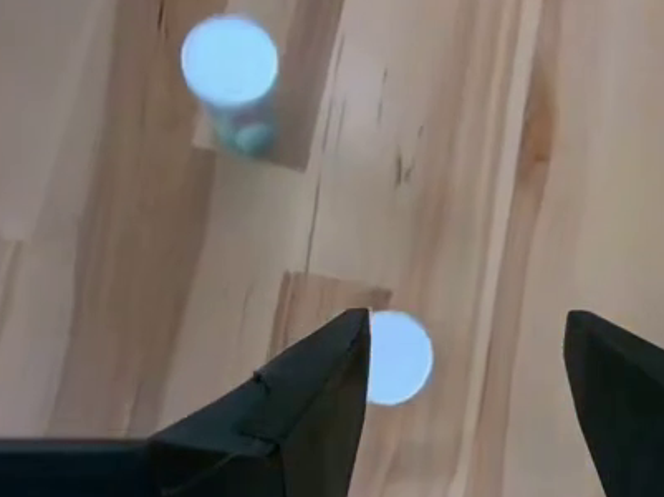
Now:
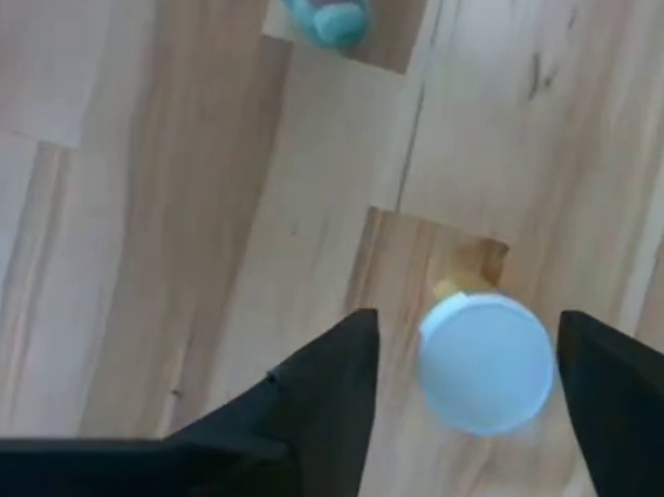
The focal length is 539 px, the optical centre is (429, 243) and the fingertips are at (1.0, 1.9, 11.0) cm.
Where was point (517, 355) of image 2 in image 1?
[406, 366]
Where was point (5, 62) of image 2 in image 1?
out of view
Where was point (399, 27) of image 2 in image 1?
[298, 137]
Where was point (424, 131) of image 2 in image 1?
[322, 213]
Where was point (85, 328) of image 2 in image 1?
[36, 393]
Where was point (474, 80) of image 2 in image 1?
[357, 176]
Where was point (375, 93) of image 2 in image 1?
[283, 187]
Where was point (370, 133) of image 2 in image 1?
[281, 216]
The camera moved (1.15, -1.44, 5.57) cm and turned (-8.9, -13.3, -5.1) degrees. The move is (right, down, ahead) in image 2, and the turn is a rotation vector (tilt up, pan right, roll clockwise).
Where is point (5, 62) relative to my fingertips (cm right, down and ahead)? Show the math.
Match in image 1: out of view, so can't triangulate
Depth by eye ≈ 15.6 cm
Right of the camera = (x − centre x) × depth ÷ focal length = (5 − 429) × 15.6 ÷ 539 = -12.3 cm
Down from the camera = (y − centre y) × depth ÷ focal length = (62 − 243) × 15.6 ÷ 539 = -5.2 cm
Offset = (right, down, depth) − fingertips = (-12.3, -5.2, 15.6) − (1.0, 1.9, 11.0) = (-13.3, -7.1, 4.6) cm
Between the fingers? no
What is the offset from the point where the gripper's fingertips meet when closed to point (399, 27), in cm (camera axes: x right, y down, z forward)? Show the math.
Match in image 1: (298, 137)
Lens distortion: small
With the camera's turn undone = (298, 137) rotated by (8.9, 13.3, 5.1) degrees = (437, 44)
Disparity in x = 437 − 399 = 38 px
Pixels from centre = 437 − 429 = 8 px
Depth = (focal length × move right − pixels from centre × move ahead) ÷ disparity = (539 × 1.15 − 8 × 5.57) ÷ 38 = (619.85 − 44.56) ÷ 38 = 575.29 ÷ 38 = 15.1 cm
Right of the camera = (x − centre x) × depth ÷ focal length = (399 − 429) × 15.1 ÷ 539 = -0.8 cm
Down from the camera = (y − centre y) × depth ÷ focal length = (27 − 243) × 15.1 ÷ 539 = -6.1 cm
Offset = (right, down, depth) − fingertips = (-0.8, -6.1, 15.1) − (1.0, 1.9, 11.0) = (-1.8, -8.0, 4.1) cm
Between the fingers? no
